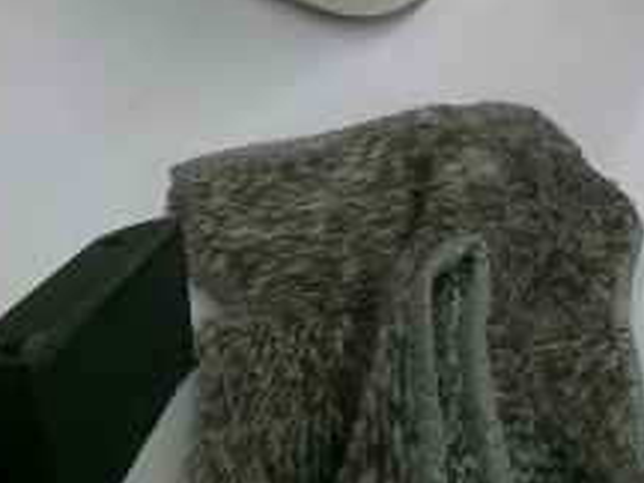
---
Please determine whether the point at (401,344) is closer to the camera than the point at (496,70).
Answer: yes
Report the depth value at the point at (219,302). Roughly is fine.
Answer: I'd estimate 19 centimeters.
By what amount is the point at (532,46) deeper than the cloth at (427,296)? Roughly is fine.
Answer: Estimated 13 centimeters.
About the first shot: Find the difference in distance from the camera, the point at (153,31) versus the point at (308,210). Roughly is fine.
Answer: 8 centimeters.
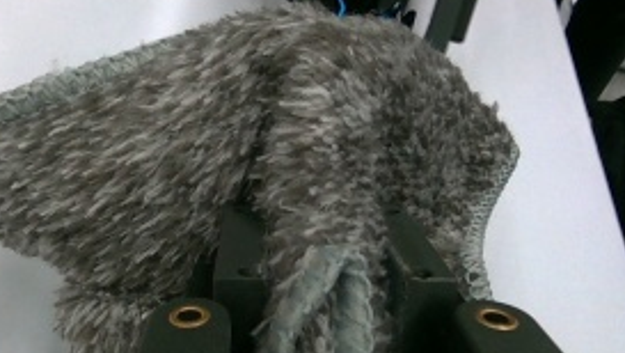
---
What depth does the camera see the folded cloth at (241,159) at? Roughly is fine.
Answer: Looks like 9 centimeters.
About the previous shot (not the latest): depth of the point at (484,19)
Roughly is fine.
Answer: The point at (484,19) sits about 25 centimeters away.
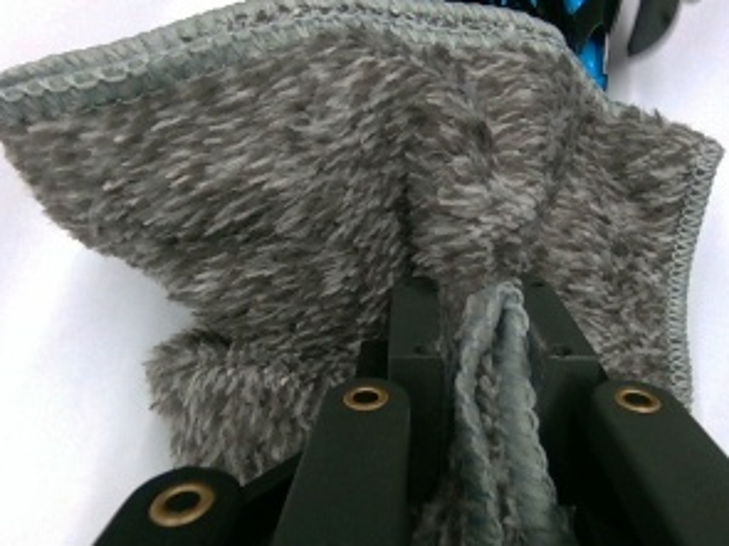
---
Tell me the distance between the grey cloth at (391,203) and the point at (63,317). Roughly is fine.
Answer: 10 centimeters
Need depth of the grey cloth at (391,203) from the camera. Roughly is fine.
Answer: It's about 10 centimeters away.
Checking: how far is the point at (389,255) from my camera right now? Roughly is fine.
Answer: Around 10 centimeters.
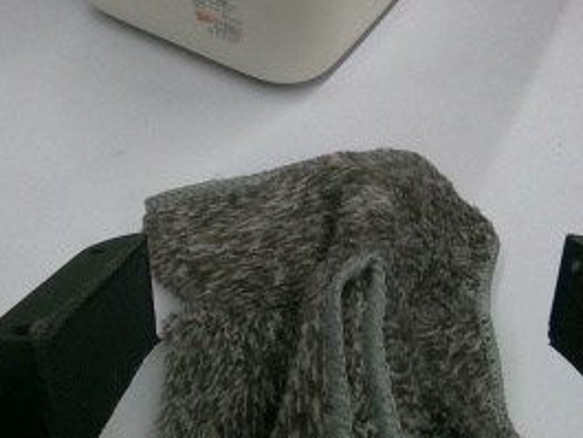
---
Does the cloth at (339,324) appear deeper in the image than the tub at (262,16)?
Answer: no
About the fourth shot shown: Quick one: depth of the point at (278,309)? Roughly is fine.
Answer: Estimated at 16 centimeters.
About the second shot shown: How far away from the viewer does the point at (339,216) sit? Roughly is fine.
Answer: About 9 centimeters.
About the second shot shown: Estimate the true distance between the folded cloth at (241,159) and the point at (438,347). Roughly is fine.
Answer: The distance is about 5 centimeters.
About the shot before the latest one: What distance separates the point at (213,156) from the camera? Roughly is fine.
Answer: About 9 centimeters.
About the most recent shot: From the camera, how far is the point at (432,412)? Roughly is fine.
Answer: It's roughly 11 centimeters from the lens.
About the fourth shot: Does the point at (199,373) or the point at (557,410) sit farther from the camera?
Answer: The point at (557,410) is further away.
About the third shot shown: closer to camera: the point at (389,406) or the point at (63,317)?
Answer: The point at (389,406) is the nearer one.
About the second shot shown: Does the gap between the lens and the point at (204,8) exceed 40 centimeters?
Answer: no
